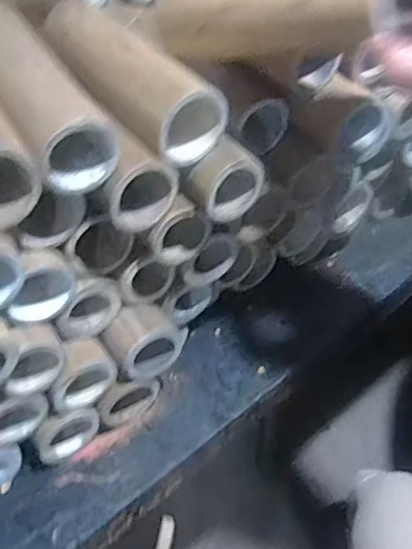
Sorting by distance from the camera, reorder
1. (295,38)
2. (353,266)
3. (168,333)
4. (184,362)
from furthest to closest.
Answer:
1. (353,266)
2. (184,362)
3. (168,333)
4. (295,38)

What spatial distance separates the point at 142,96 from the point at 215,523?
746 mm

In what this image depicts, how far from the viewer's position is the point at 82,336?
475 millimetres

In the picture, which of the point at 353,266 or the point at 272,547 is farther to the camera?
the point at 272,547

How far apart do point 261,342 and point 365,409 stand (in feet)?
1.91

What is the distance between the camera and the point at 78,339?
0.47m

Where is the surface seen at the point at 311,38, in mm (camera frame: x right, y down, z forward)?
(63, -141, 354)

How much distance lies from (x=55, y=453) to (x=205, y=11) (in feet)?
1.19

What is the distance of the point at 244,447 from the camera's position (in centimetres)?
98.3

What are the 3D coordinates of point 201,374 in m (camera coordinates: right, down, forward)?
(-0.004, 0.093, 0.564)

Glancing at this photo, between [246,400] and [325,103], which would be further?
[246,400]

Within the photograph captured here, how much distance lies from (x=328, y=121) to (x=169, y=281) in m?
0.18

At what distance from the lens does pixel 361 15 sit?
1.075 ft

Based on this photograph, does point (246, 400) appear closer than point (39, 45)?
No

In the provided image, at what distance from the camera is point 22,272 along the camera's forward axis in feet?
1.26

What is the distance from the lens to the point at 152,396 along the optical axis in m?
0.53

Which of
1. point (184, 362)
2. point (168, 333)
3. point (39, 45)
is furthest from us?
point (184, 362)

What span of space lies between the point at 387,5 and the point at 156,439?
1.255 ft

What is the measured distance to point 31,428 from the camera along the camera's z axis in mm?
486

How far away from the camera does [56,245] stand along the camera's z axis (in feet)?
1.38

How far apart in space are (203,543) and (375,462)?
35.1cm

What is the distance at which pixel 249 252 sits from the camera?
56.5 cm

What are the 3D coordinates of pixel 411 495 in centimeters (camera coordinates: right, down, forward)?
(17.0, 18.2, 50.0)
